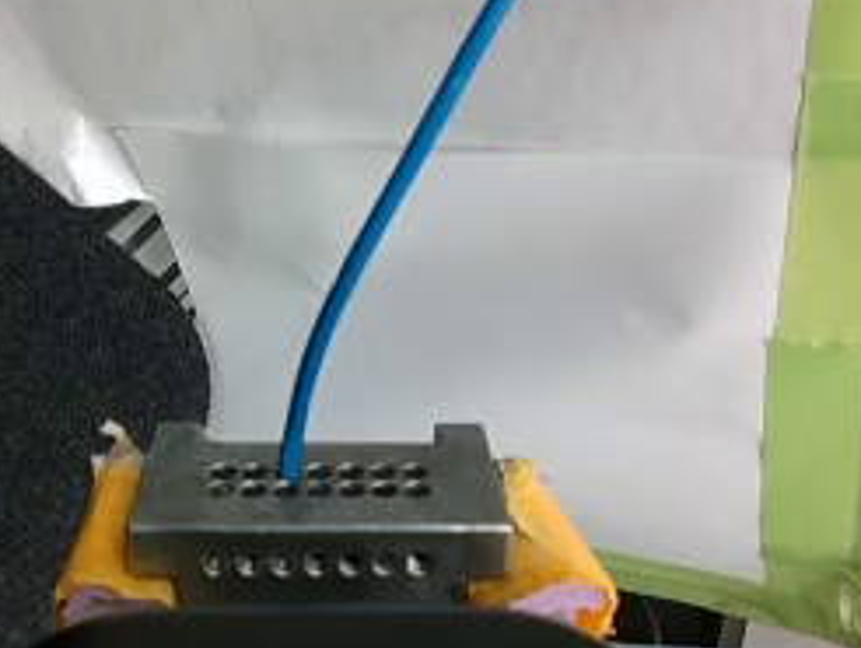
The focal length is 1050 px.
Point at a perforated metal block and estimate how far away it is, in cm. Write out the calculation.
Pixel: (323, 506)
Edge pixels: (131, 514), (505, 514)
Size in the image = 505 - 131 = 374 px
Physical size ~ 4.1 cm
Depth = focal length * physical size / size in the image = 1050 * 4.1 / 374 = 11.5 cm
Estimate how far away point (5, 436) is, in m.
0.424
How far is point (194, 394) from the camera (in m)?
0.490
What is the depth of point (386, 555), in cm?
11.5
